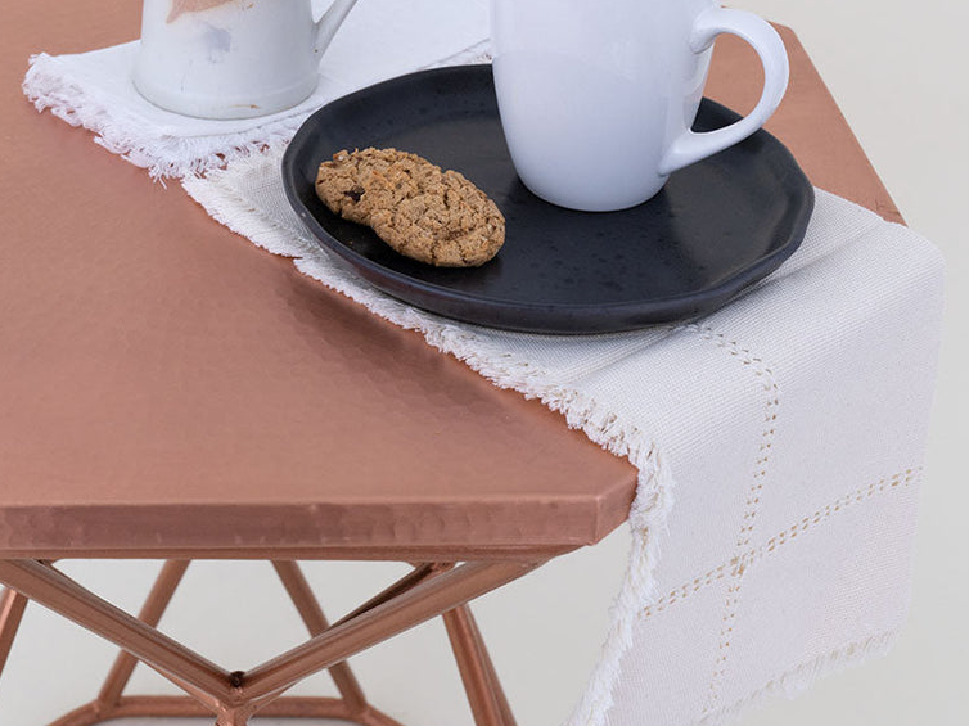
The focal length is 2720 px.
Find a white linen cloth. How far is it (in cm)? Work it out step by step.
Pixel: (672, 402)
Edges: (133, 43), (904, 610)
Size in pixels = sqrt((904 - 133)^2 + (610 - 43)^2) = 957 px
Physical size ≈ 35.0 cm
Depth = focal length * physical size / size in pixels = 2720 * 35.0 / 957 = 99.5 cm
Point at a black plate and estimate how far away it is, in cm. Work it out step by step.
Pixel: (548, 238)
Edges: (284, 168), (785, 256)
Size in pixels = sqrt((785 - 284)^2 + (256 - 168)^2) = 509 px
Physical size ≈ 18.9 cm
Depth = focal length * physical size / size in pixels = 2720 * 18.9 / 509 = 101.0 cm
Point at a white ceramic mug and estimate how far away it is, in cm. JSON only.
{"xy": [613, 48], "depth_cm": 98.9}
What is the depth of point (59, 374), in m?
0.959
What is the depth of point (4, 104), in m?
1.153
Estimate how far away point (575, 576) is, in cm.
156.6
